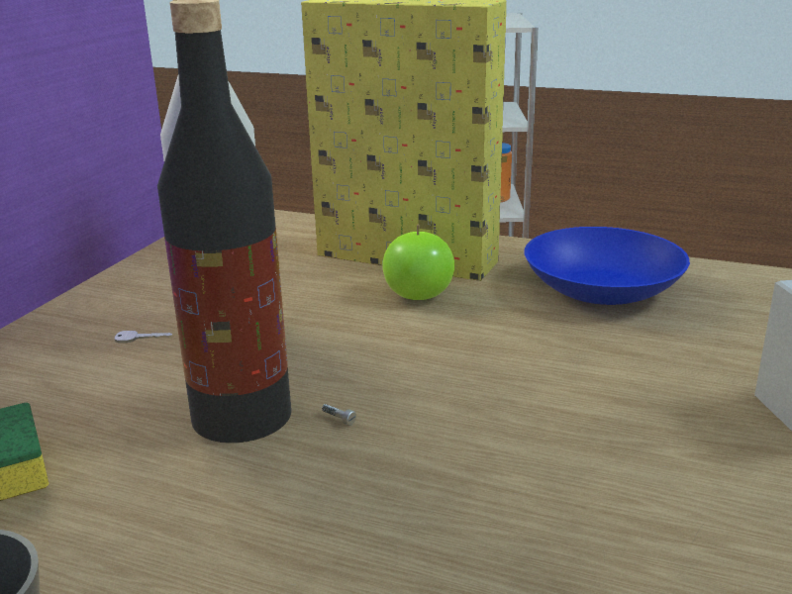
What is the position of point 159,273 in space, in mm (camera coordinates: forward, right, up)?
(907, -253, 25)

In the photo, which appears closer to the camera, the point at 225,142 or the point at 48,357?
the point at 225,142

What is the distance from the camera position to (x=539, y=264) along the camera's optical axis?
2.807ft

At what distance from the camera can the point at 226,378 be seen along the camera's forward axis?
59.3 centimetres

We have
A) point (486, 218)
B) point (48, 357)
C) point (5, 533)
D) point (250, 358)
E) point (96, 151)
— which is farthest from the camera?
point (96, 151)

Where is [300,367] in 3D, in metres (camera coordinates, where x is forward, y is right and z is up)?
(0.715, -0.081, -0.060)

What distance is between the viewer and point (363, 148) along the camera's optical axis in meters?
0.866

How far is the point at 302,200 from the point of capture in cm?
322.5

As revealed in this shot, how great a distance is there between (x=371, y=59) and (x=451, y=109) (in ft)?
0.307

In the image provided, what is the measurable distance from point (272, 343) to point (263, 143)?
11.653 feet

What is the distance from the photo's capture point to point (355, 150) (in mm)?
871

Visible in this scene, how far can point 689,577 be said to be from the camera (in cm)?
48.4

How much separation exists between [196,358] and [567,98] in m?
4.501

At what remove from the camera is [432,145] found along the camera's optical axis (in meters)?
0.833

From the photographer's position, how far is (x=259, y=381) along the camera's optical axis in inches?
23.72

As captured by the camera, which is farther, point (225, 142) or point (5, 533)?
point (225, 142)

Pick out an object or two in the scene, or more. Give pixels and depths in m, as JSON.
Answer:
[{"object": "key", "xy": [135, 336], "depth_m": 0.768}, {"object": "box", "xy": [406, 125], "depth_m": 0.836}]

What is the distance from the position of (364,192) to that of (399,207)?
0.135 ft
